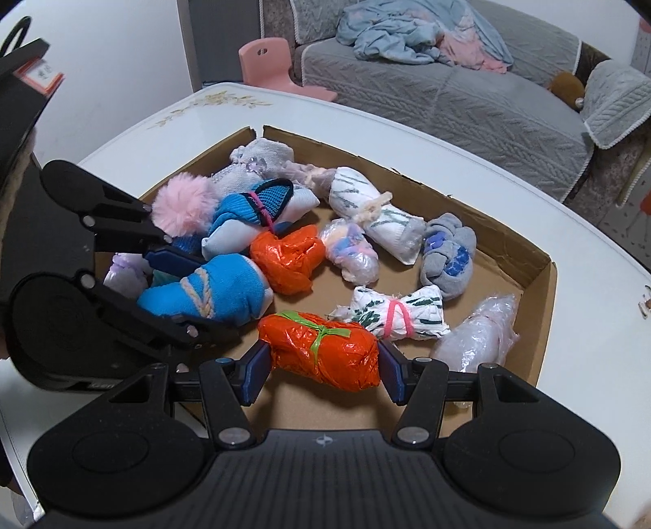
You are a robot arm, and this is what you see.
the blue knit roll at 220,293 camera distance - 7 in
distance camera to the spot at pixel 169,183 - 8 in
the spot at pixel 107,241 vs the spot at pixel 314,294 nearer - the spot at pixel 107,241
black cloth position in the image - not found
viewer distance to the grey sofa at 448,94 - 31 in
